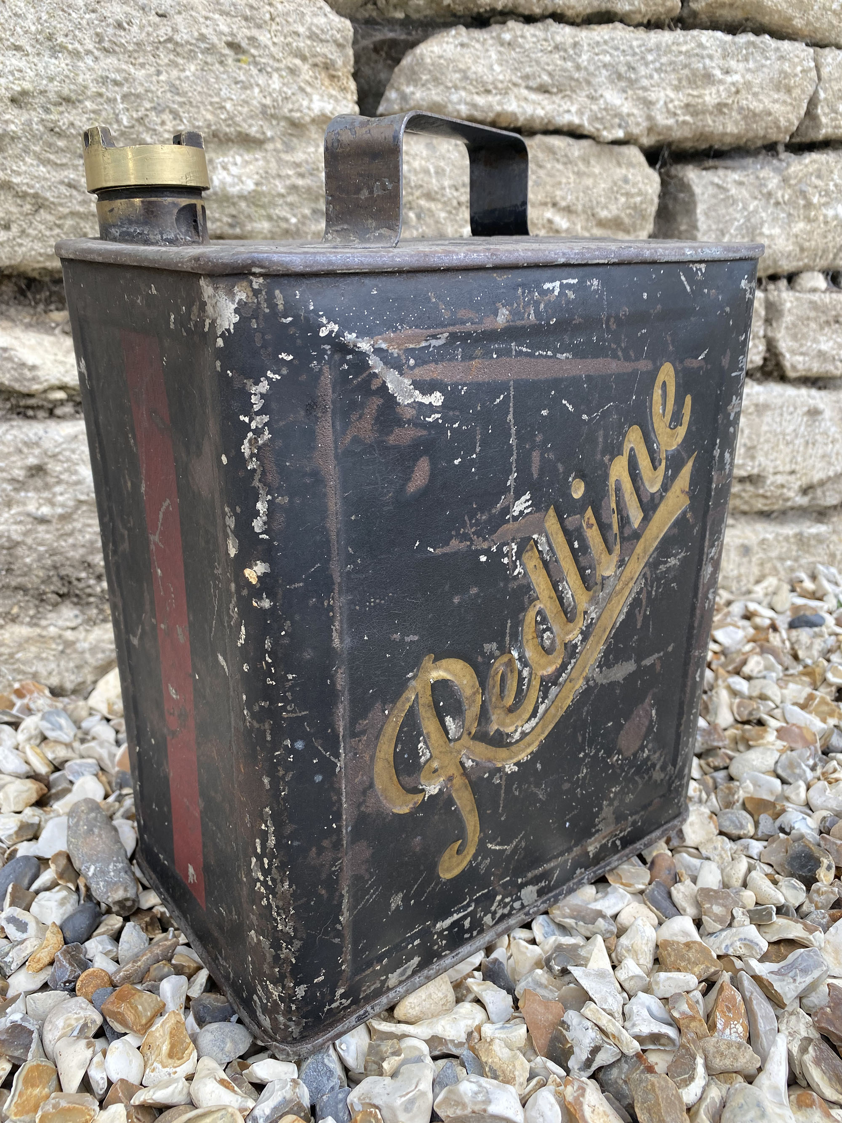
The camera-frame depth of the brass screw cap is 421 mm.
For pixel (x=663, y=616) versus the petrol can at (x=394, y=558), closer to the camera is the petrol can at (x=394, y=558).
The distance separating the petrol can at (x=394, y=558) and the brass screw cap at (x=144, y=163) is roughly 167 mm.
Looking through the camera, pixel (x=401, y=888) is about 441 mm away.
